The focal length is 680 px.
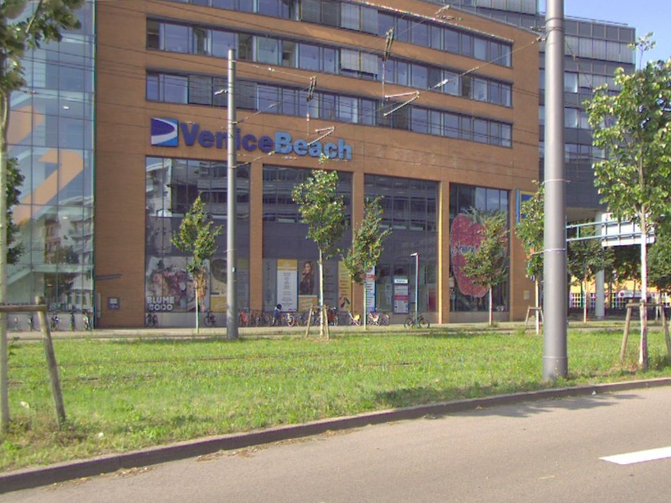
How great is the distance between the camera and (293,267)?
46.4m

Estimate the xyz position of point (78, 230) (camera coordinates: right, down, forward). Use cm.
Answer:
(-1441, -111, 3769)

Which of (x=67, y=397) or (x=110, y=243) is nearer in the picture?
(x=67, y=397)

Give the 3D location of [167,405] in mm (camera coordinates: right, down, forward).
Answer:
(-1899, 1667, 7518)

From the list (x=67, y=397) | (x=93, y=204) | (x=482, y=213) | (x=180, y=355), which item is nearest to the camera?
(x=67, y=397)

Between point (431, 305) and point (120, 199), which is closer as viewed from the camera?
point (120, 199)

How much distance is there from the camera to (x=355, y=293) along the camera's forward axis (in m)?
48.1

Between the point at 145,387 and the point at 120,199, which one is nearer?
the point at 145,387

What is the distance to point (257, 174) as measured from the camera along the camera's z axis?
149ft

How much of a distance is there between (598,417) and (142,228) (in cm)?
3828

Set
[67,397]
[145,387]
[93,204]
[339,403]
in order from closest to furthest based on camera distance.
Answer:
[339,403] → [67,397] → [145,387] → [93,204]

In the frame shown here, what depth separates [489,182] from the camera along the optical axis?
55.5 m

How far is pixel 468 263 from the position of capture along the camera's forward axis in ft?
148

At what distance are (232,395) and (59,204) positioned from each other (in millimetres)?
32632

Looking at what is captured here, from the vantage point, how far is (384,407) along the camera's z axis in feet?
25.3

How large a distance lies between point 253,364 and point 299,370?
7.92 feet

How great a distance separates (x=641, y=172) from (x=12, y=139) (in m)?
35.0

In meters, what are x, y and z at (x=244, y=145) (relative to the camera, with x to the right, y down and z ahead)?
(-6.01, -6.68, 45.10)

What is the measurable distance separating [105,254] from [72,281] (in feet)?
15.1

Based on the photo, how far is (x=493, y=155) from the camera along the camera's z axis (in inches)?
2189

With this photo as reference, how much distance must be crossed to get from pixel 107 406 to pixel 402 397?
136 inches

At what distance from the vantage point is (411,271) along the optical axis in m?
52.5

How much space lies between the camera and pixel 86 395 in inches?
344
